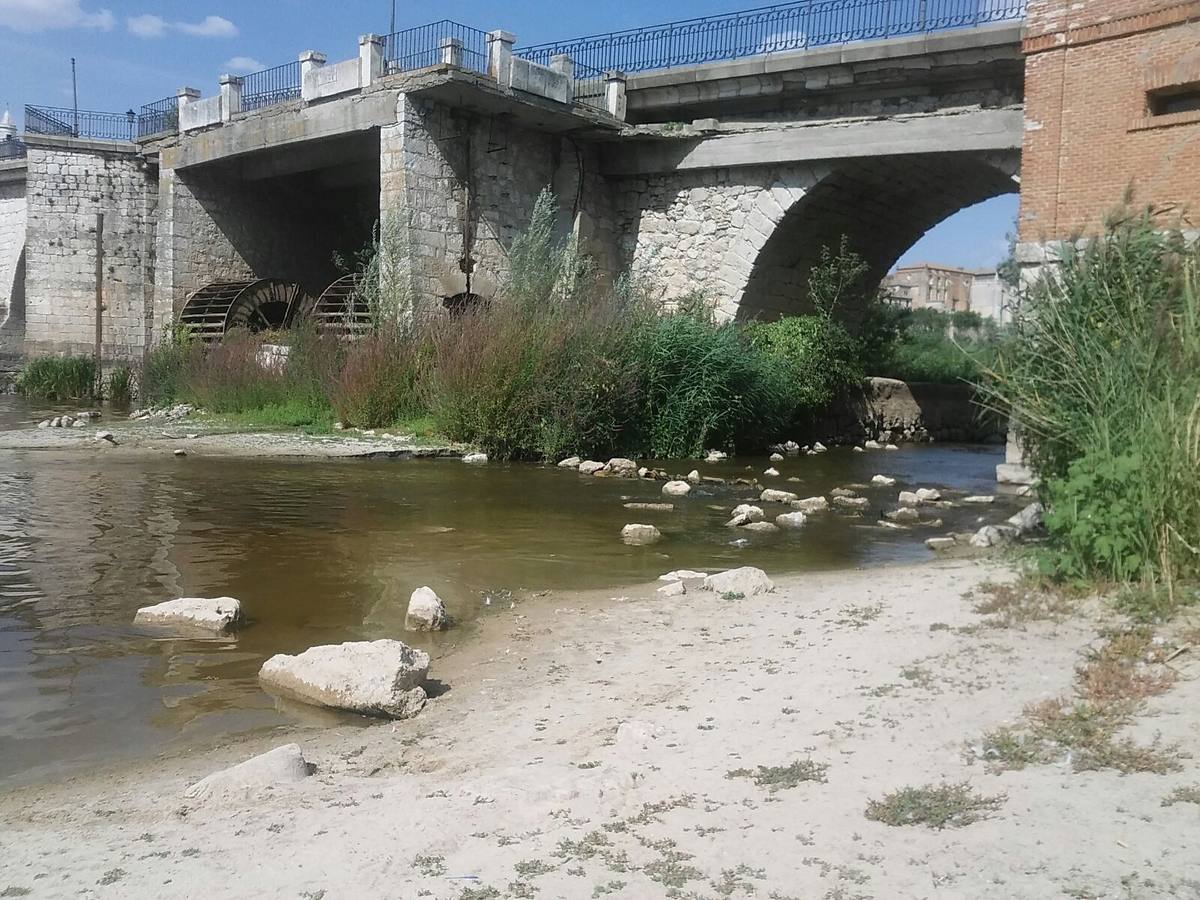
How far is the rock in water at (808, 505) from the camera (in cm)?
950.0
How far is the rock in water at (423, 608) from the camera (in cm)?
494.9
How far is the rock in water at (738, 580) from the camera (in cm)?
546.1
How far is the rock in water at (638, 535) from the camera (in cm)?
755.1
